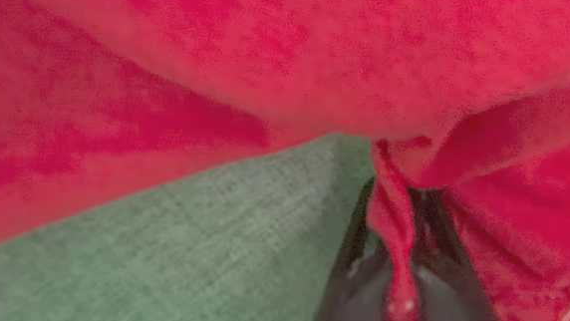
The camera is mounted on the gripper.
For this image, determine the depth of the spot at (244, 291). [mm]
87

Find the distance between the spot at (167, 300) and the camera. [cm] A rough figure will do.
9

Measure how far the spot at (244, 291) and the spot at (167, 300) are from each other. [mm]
12

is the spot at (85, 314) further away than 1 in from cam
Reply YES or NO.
YES.

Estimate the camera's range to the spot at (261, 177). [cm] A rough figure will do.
8

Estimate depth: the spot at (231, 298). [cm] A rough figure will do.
9

